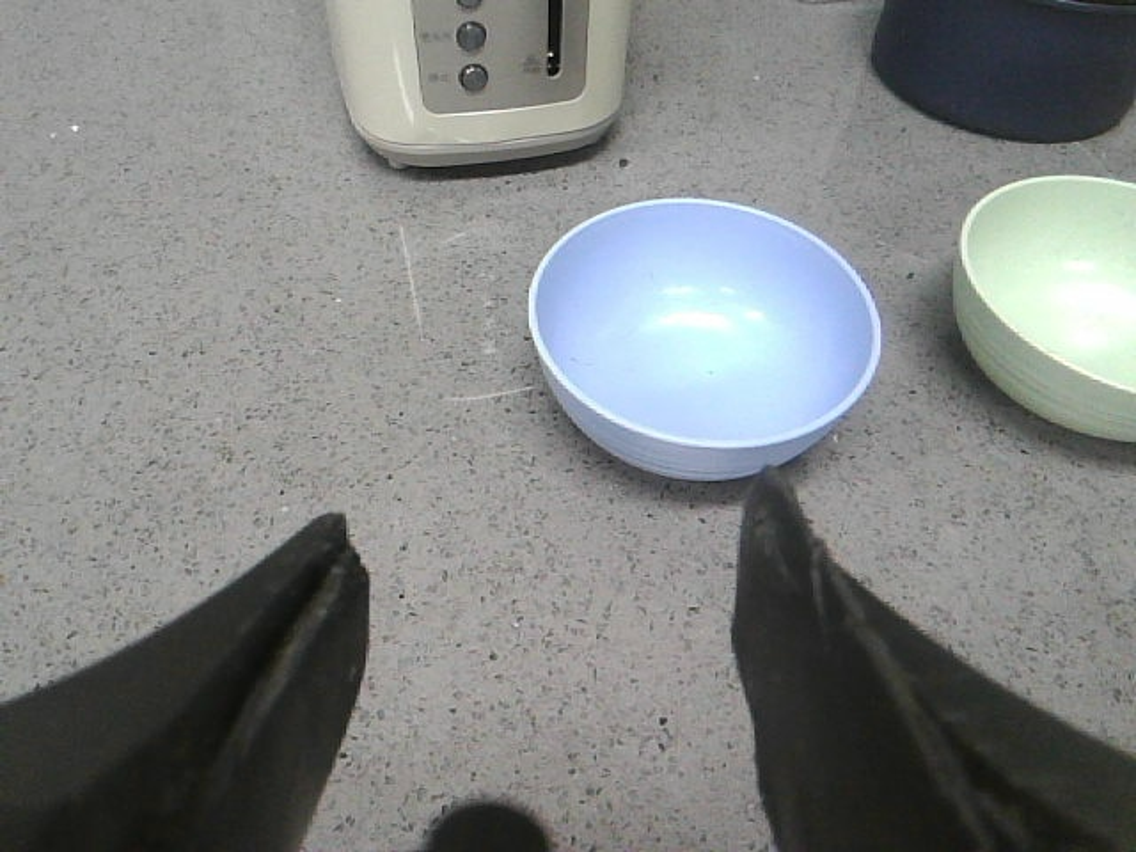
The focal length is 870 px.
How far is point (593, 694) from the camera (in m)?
0.292
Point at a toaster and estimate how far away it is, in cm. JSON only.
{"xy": [448, 80], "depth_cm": 42.2}
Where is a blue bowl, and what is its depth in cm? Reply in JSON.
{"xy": [707, 336], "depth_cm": 38.7}
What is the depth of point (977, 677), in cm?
8.1
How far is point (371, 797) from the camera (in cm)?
27.0
